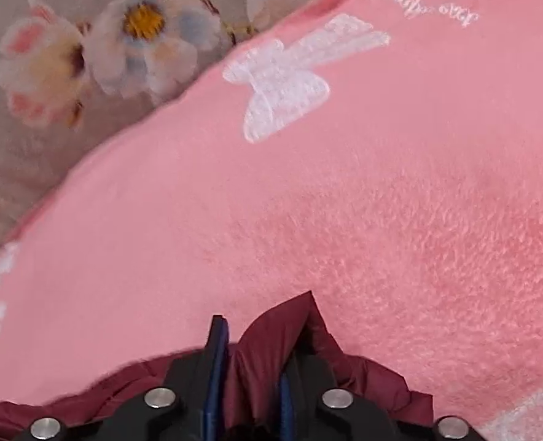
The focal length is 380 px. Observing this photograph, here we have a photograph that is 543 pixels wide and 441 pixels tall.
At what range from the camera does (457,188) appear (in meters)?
0.209

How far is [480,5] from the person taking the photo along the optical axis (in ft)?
1.142

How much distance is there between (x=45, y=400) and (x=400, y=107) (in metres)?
0.415

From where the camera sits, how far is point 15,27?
41.3 cm

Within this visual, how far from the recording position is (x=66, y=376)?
287mm

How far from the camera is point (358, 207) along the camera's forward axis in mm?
244

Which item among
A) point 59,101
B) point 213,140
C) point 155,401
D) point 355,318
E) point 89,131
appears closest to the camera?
point 155,401

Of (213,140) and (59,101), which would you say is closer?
(213,140)

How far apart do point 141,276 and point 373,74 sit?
0.300m

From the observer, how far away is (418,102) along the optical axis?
287 millimetres

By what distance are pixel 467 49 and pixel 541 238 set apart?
237 mm

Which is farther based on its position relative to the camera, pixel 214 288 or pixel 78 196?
pixel 78 196

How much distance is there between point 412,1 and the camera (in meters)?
0.460

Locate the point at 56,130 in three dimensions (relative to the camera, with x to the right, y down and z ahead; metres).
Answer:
(-0.365, -0.156, 0.560)

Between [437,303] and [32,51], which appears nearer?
[437,303]

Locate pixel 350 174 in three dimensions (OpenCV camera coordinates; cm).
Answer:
(5.8, -3.4, 27.3)

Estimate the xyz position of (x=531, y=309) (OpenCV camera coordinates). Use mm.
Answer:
(115, 38, 134)

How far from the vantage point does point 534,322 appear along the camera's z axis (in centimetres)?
12.9

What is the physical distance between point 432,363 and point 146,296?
0.240m

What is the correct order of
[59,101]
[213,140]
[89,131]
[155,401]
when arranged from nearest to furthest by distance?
[155,401], [213,140], [59,101], [89,131]

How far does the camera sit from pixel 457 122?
0.248 meters

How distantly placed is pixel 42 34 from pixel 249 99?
1.110 feet

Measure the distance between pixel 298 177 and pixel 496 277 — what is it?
0.182m
